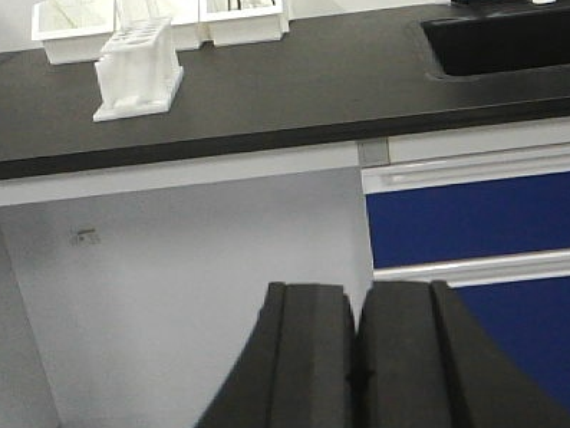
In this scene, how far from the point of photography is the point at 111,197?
1.350 metres

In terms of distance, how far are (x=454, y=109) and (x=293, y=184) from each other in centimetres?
52.4

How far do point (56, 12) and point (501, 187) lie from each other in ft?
3.231

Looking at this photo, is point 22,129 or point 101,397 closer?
point 22,129

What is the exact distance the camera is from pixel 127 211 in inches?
53.44

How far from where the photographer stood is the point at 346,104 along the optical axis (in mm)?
908

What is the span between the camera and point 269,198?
132.7 centimetres

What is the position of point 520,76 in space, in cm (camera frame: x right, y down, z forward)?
(31.0, -18.0, 90.5)

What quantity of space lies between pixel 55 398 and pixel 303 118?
963 millimetres

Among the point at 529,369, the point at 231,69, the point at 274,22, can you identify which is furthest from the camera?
the point at 274,22

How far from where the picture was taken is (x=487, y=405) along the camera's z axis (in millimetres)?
82

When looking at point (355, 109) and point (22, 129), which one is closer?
point (355, 109)

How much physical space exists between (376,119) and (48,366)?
38.67 inches

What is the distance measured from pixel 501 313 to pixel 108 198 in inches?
29.45

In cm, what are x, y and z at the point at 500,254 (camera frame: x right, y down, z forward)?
(28.2, 5.5, 92.1)

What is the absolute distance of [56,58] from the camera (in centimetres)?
140.7

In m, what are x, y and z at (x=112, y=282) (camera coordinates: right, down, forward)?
(-0.325, 0.127, 1.423)

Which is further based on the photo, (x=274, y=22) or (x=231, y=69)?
(x=274, y=22)

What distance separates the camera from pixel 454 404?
0.088 meters

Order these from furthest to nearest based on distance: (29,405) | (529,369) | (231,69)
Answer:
(29,405) → (231,69) → (529,369)

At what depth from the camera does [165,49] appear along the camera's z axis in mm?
1109

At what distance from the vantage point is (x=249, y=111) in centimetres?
94.4

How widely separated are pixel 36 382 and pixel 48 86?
605 mm
